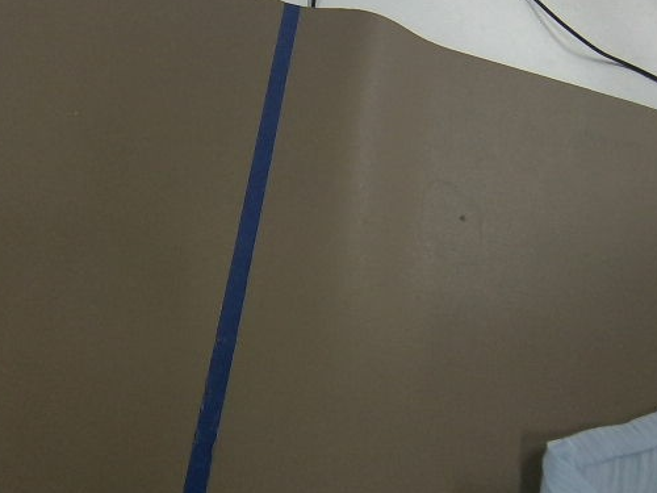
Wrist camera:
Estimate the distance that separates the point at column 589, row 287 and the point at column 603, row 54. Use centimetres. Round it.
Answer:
around 31cm
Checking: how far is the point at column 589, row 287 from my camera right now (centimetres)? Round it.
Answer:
around 36cm
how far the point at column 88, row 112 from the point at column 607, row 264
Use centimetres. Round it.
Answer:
around 31cm
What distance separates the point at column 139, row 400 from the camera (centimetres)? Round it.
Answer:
around 27cm
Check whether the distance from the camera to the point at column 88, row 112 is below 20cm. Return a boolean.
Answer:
false
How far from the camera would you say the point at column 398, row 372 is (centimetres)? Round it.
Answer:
around 31cm
